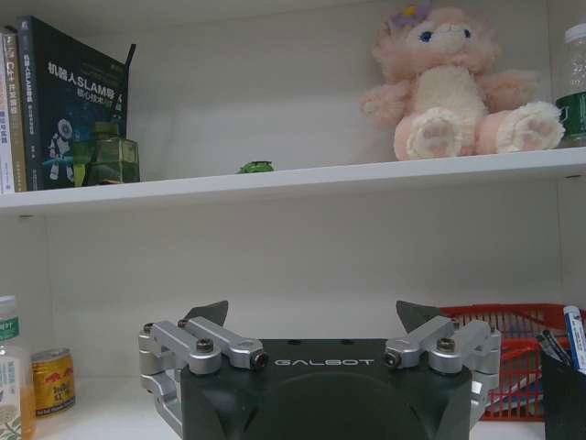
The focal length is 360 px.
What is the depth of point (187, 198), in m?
0.499
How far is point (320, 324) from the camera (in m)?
0.660
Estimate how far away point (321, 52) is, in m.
0.648
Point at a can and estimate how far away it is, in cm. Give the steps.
Location: (52, 379)
Edges: (50, 349), (55, 411)
Size in the image = √((55 − 50)² + (411 − 349)²) = 62 px
Physical size ≈ 9.7 cm
Distance from the camera = focal length × physical size ÷ size in the image = 360 × 9.7 ÷ 62 = 56.3 cm
